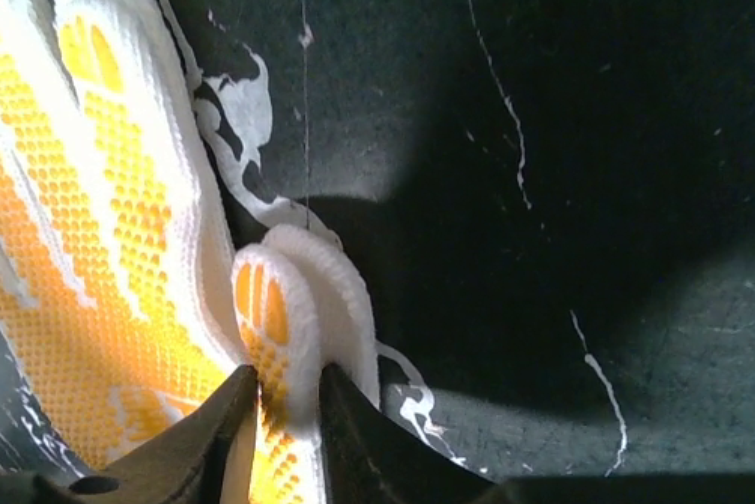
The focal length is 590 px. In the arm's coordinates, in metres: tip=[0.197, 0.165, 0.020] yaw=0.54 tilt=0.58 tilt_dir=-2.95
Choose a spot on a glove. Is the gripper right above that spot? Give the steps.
Glove: at (51, 152)
Where the gripper would land: (289, 378)
Gap right in the picture ~ -0.063 m
Gap up in the picture ~ 0.048 m
Picture right, in the arm's axes = (cos(yaw), sin(yaw)) = (cos(0.54), sin(0.54)) = (0.858, 0.514)
Picture up, in the arm's axes = (-sin(yaw), cos(yaw)) = (-0.514, 0.858)
Move = gap right * picture right + gap up * picture up = -0.063 * (0.858, 0.514) + 0.048 * (-0.514, 0.858) = (-0.079, 0.009) m
New position = tip + move = (0.197, 0.165) + (-0.079, 0.009) = (0.118, 0.174) m
Distance to move = sqrt((-0.079)**2 + 0.009**2) = 0.080 m
Lined up (within 0.02 m)? 0.080 >= 0.02, so no
